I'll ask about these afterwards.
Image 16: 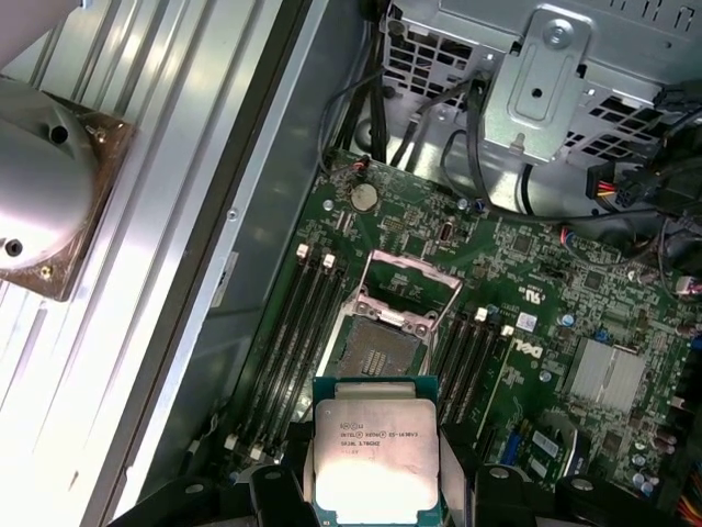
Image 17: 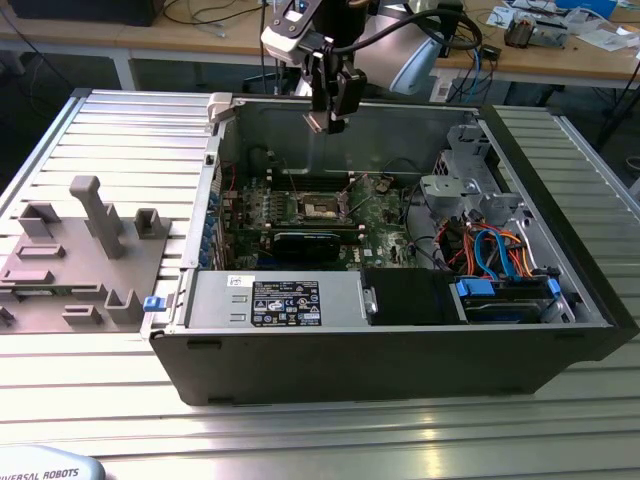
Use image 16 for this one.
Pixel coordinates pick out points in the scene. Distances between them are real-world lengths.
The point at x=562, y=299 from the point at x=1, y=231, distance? 41.4 centimeters
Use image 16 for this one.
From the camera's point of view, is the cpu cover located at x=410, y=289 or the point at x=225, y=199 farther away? the cpu cover located at x=410, y=289
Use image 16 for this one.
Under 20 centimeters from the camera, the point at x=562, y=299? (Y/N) N
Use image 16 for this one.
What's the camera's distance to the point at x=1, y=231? 31.2 centimeters
